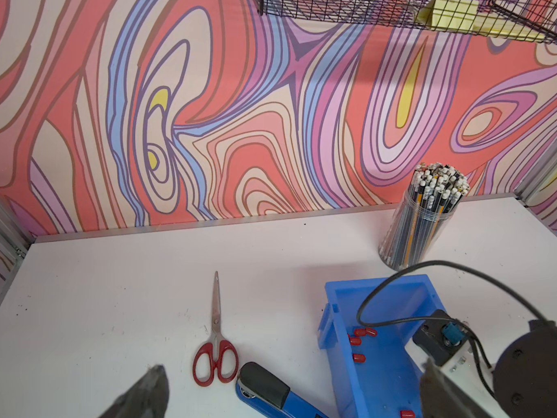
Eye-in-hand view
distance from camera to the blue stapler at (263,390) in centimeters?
32.8

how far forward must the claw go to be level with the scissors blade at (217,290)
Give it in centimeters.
31.4

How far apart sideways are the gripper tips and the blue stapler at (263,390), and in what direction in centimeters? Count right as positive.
-3.3

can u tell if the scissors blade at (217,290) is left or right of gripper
left

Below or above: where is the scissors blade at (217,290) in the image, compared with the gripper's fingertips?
above

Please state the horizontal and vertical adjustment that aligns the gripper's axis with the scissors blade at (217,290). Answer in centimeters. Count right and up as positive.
-12.7, -21.9

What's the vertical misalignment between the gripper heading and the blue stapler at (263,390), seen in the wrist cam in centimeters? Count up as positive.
-22.5

